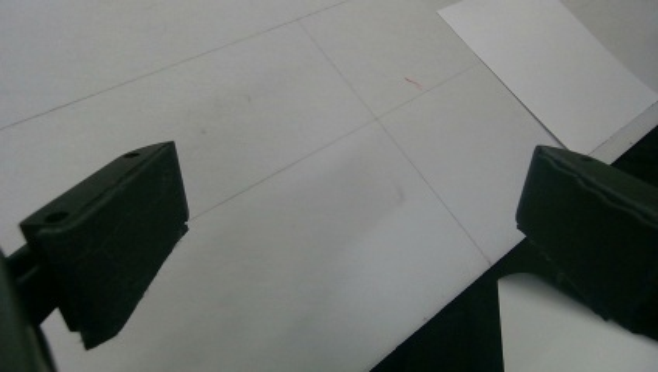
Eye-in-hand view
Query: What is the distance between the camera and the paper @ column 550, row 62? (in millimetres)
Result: 251 millimetres
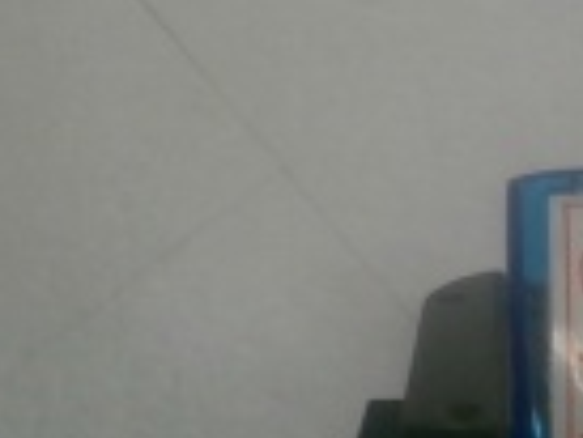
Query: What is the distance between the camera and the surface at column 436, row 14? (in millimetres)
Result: 187 millimetres
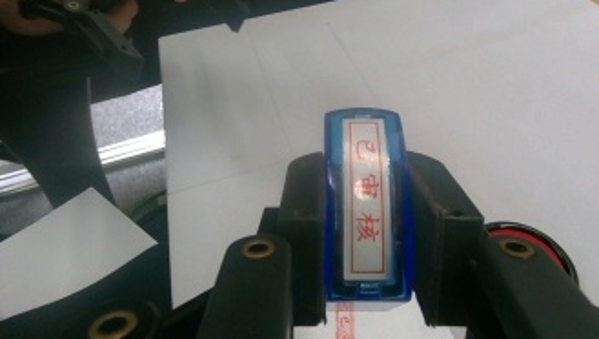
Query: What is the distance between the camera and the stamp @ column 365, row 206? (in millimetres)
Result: 90 millimetres
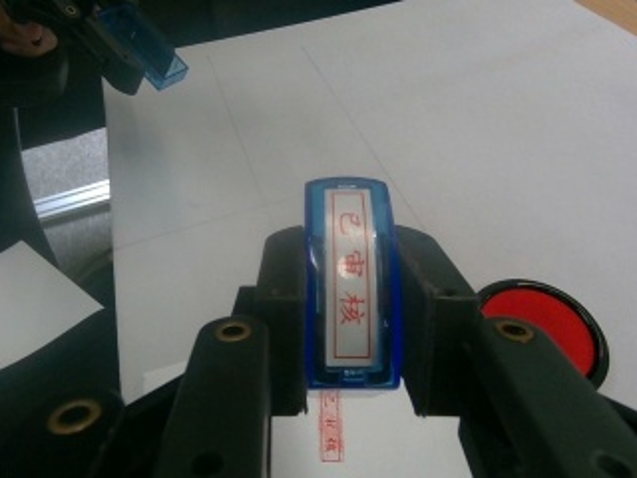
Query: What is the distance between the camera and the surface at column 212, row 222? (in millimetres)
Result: 299 millimetres
